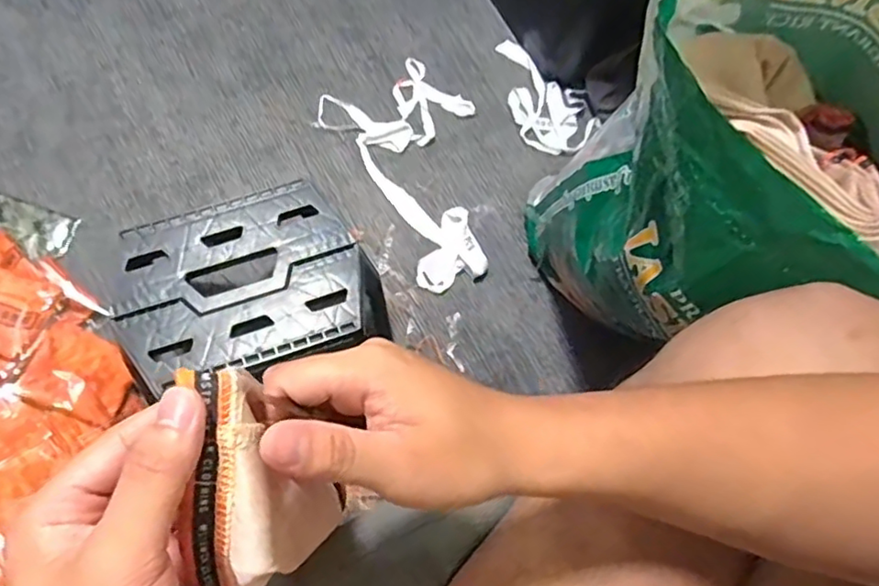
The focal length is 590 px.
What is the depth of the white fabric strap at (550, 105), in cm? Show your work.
Endpoints: (495, 48), (598, 127)
Actual size ≈ 21.7 cm
Size in pixels = √((598 − 495)² + (127 − 48)²) = 130 px
Distance = focal length × actual size ÷ size in pixels = 590 × 21.7 ÷ 130 = 98.5 cm
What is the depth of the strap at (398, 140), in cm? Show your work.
Endpoints: (324, 94), (450, 289)
Actual size ≈ 37.0 cm
Size in pixels = √((450 − 324)² + (289 − 94)²) = 232 px
Distance = focal length × actual size ÷ size in pixels = 590 × 37.0 ÷ 232 = 94.1 cm
